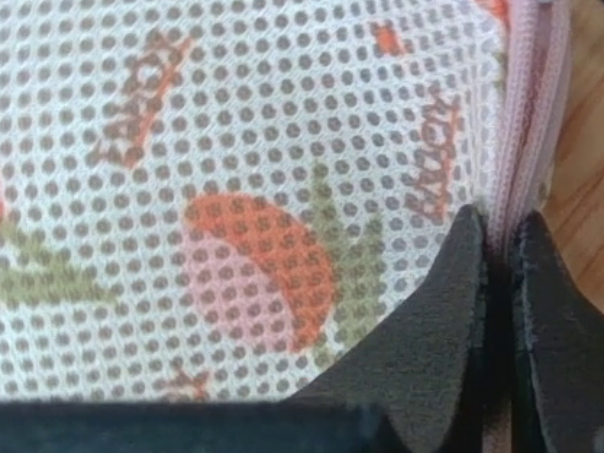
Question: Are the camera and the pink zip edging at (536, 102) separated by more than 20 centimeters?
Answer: nope

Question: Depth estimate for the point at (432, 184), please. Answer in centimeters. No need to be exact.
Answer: It's 15 centimeters away.

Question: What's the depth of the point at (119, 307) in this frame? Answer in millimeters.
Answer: 163 millimeters or so.

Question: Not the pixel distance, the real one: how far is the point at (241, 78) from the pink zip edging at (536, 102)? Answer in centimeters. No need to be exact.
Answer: I'd say 5 centimeters.

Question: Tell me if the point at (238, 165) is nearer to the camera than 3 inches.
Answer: nope

